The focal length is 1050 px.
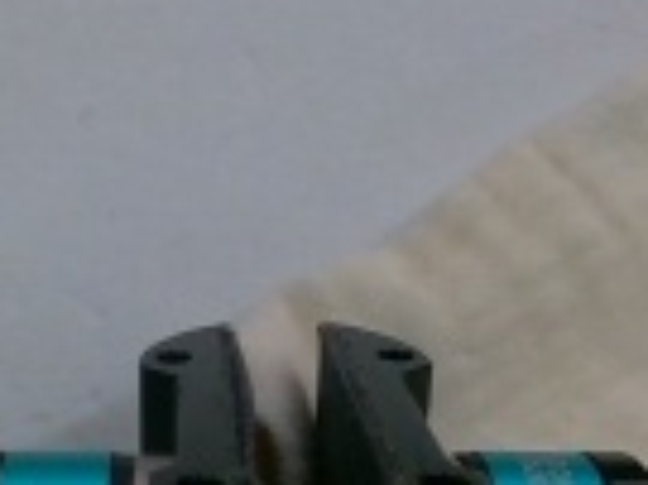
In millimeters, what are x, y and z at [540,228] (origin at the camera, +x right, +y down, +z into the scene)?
(24, -1, 123)

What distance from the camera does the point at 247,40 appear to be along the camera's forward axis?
0.154m

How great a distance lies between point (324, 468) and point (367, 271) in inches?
1.14

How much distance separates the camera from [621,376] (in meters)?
0.110

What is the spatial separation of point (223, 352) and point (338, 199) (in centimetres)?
5.0

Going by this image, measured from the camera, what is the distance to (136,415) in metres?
0.116

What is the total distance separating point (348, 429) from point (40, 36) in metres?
0.089

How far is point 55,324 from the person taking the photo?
0.399 ft

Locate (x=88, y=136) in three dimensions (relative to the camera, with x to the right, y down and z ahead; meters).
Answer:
(-0.032, -0.014, 0.139)

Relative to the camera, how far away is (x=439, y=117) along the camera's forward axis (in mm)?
150

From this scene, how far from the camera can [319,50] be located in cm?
15.5

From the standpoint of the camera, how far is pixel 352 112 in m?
0.148

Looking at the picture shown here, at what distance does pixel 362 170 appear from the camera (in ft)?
0.467

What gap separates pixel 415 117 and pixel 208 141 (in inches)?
1.14

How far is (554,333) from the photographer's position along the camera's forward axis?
0.111 metres

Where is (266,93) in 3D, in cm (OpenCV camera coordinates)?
(-0.9, -2.0, 14.8)
